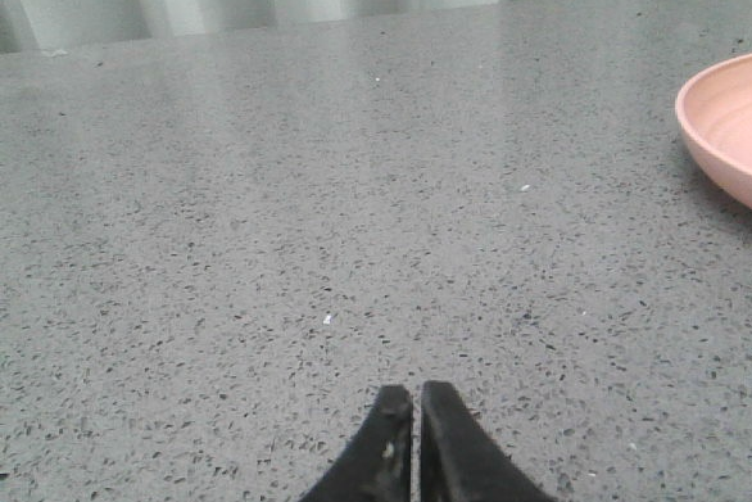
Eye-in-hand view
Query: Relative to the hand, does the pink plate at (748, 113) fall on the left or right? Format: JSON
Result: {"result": "right"}
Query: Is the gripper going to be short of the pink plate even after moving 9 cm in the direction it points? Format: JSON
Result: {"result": true}
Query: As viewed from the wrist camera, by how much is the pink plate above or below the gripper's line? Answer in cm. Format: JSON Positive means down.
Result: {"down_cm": -3.9}
